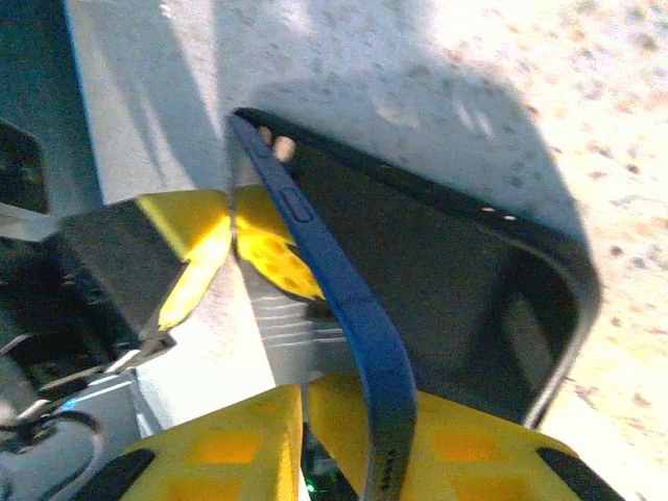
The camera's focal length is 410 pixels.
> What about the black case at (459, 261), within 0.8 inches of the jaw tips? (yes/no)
no
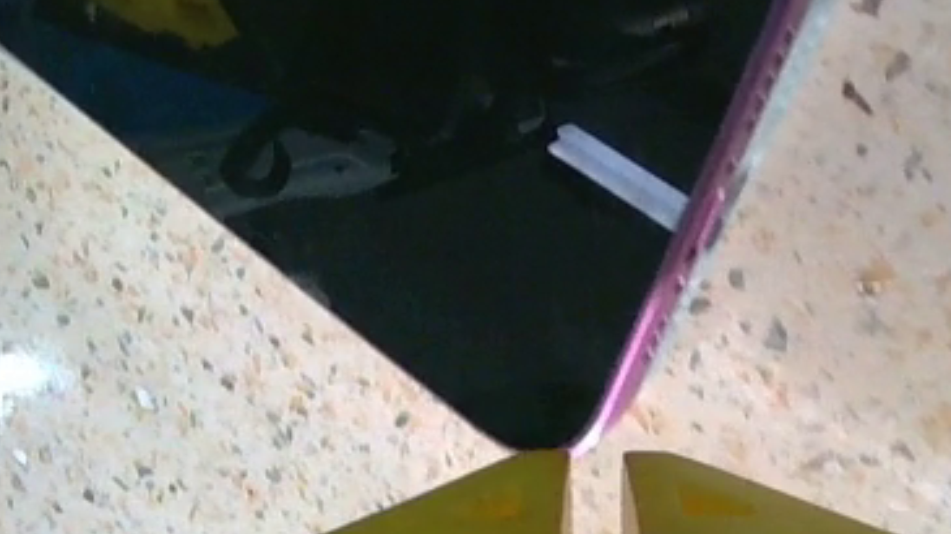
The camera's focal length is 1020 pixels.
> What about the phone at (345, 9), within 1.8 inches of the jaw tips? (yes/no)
no
